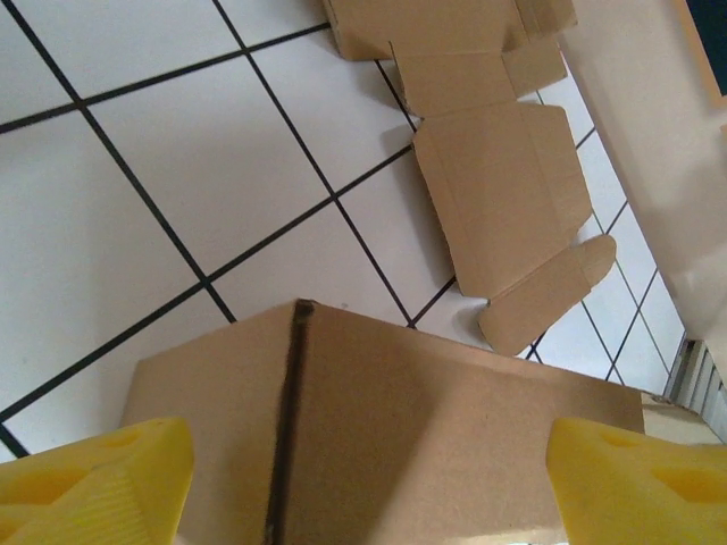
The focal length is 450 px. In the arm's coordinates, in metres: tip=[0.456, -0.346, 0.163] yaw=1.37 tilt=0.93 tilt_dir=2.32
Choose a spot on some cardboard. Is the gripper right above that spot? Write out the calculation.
Cardboard: at (452, 25)
Going straight down, the gripper lands at: (171, 411)
Offset right in the picture ≈ 0.197 m
Offset up in the picture ≈ 0.315 m
Picture right, in the arm's axes = (cos(yaw), sin(yaw)) = (cos(1.37), sin(1.37)) = (0.199, 0.980)
Picture up, in the arm's axes = (-sin(yaw), cos(yaw)) = (-0.980, 0.199)
Move = offset right × picture right + offset up × picture up = 0.197 × (0.199, 0.980) + 0.315 × (-0.980, 0.199) = (-0.269, 0.256) m
New position = tip + move = (0.456, -0.346) + (-0.269, 0.256) = (0.187, -0.090) m
Distance to move = √((-0.269)² + 0.256²) = 0.371 m
Lined up (within 0.02 m)? 0.371 ≥ 0.02, so no
